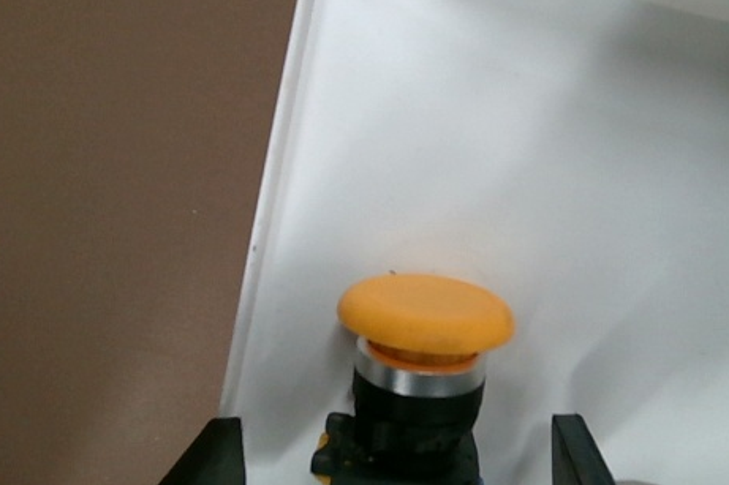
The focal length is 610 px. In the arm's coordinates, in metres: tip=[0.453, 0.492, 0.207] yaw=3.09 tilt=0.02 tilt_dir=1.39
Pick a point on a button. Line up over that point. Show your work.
Button: pixel (421, 386)
Going straight down, the gripper lands at: (398, 433)
Error right in the image ≈ 0.007 m
Error up in the image ≈ 0.024 m
Image right, in the arm's axes = (cos(yaw), sin(yaw)) = (cos(3.09), sin(3.09)) = (-0.999, 0.052)
Image up, in the arm's axes = (-sin(yaw), cos(yaw)) = (-0.052, -0.999)
Move = error right × image right + error up × image up = 0.007 × (-0.999, 0.052) + 0.024 × (-0.052, -0.999) = (-0.008, -0.024) m
Target = tip + move = (0.453, 0.492) + (-0.008, -0.024) = (0.445, 0.468) m
Length of the move = √((-0.008)² + (-0.024)²) = 0.025 m
Lined up already (within 0.02 m)? 0.025 ≥ 0.02, so no
